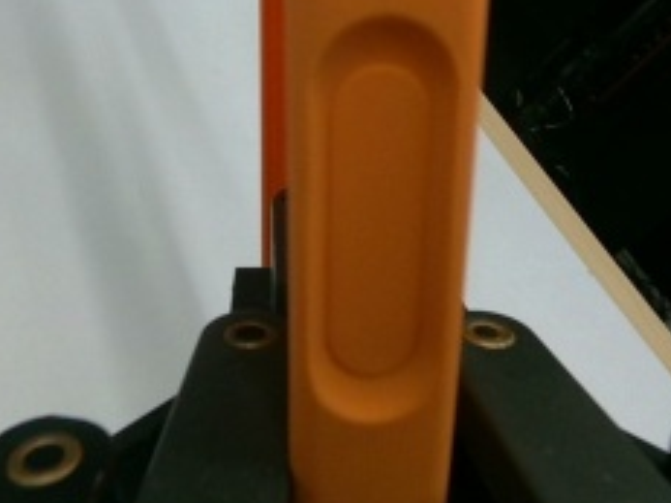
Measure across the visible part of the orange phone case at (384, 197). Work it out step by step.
True span ≈ 1.3 cm
Edge pixels: (291, 197), (469, 197)
Span in pixels = 469 - 291 = 178 px
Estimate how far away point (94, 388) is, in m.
0.19
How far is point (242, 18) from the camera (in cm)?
39.1
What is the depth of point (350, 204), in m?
0.04
